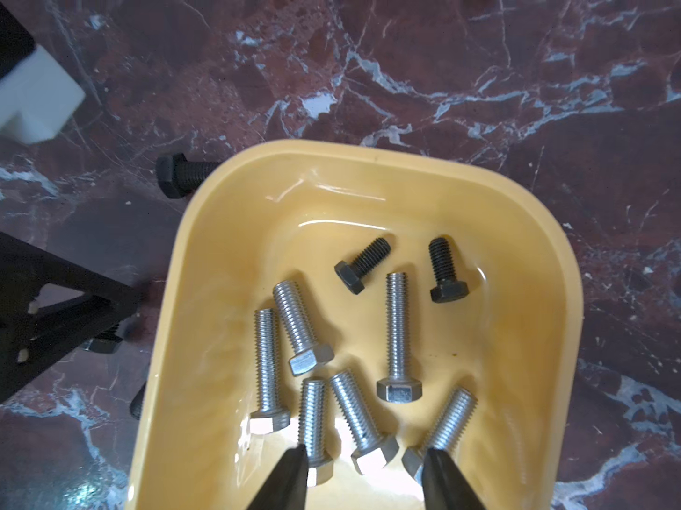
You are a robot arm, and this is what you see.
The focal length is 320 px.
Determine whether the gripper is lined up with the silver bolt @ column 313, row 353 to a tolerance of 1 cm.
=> Nope
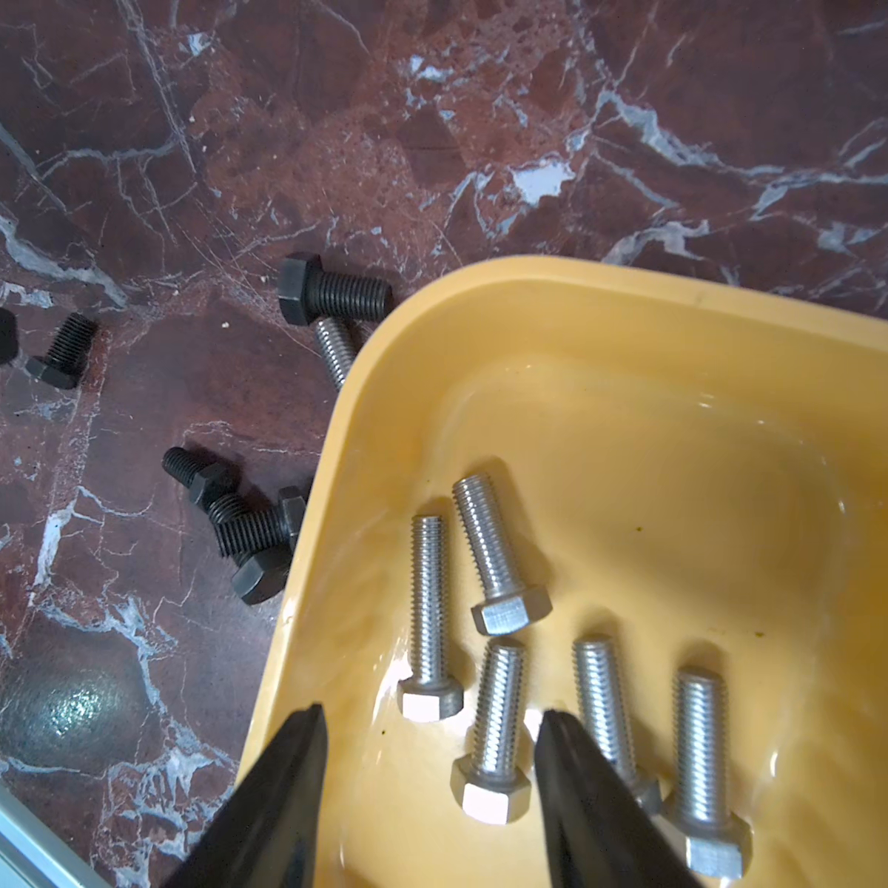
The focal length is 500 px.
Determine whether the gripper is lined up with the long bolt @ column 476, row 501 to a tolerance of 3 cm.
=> Yep
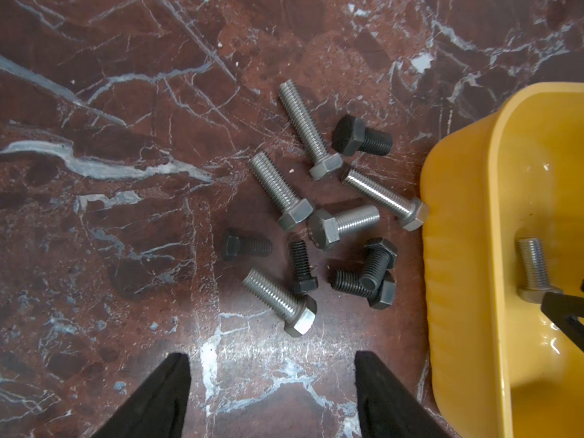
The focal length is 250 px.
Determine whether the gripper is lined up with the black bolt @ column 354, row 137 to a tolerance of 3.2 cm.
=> Nope
